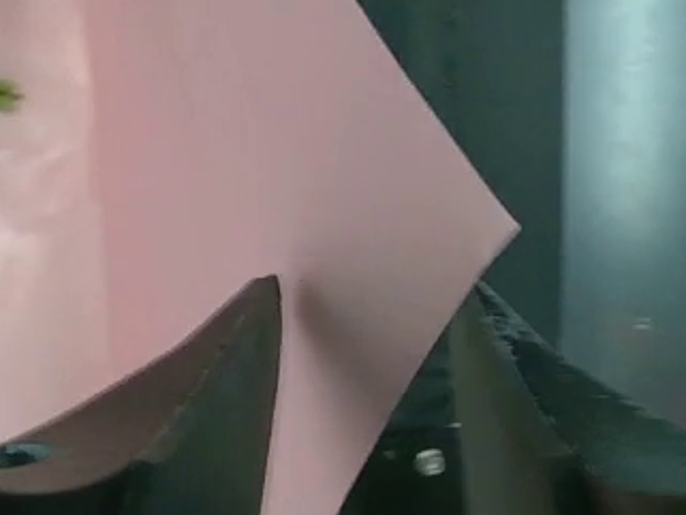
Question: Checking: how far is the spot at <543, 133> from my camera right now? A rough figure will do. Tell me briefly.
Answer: Maybe 46 centimeters.

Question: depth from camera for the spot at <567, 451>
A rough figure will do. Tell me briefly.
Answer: Somewhere near 7 centimeters.

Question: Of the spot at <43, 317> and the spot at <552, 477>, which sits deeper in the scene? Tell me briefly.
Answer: The spot at <43, 317>, by depth.

